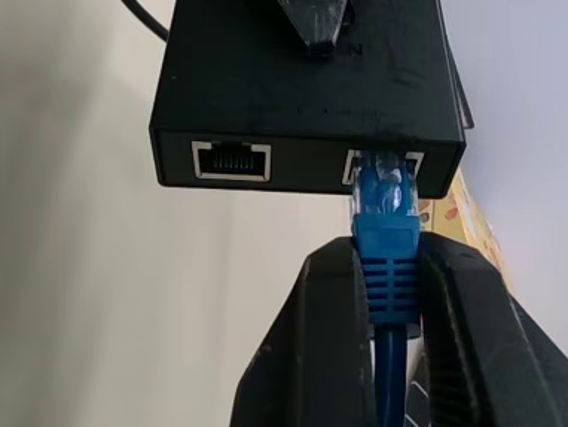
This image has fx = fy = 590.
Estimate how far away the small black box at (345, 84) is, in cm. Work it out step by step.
Physical span: about 5.8 cm
Endpoints: (161, 76), (454, 89)
Span in pixels = sqrt((454 - 161)^2 + (89 - 76)^2) = 293 px
Depth = focal length * physical span / span in pixels = 590 * 5.8 / 293 = 11.7 cm
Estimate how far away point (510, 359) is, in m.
0.065
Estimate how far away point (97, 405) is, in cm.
20.8
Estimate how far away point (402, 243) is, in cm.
9.8
